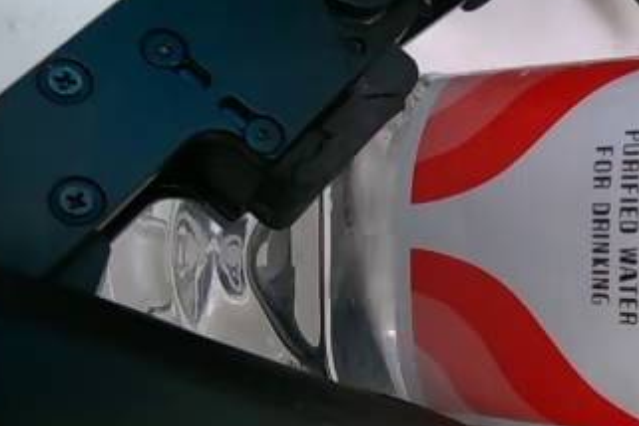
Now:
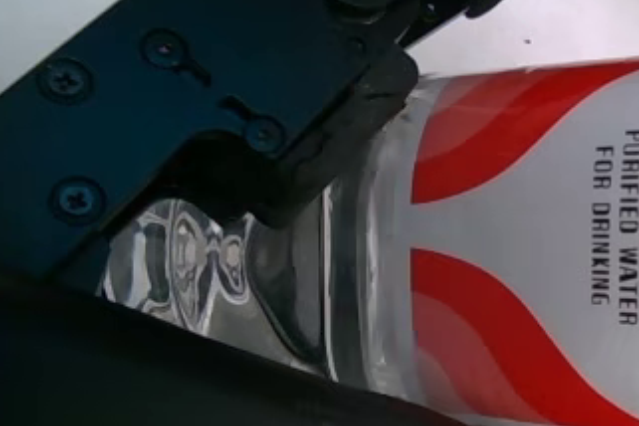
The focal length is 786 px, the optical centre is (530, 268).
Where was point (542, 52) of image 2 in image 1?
hidden
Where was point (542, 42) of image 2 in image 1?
hidden
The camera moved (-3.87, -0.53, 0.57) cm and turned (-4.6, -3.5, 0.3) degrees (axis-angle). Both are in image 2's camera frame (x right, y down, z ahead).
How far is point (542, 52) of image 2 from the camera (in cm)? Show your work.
In image 1: hidden, so can't triangulate
Depth ≈ 26.2 cm
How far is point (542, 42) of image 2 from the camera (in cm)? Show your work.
In image 1: hidden, so can't triangulate
Depth ≈ 26.2 cm
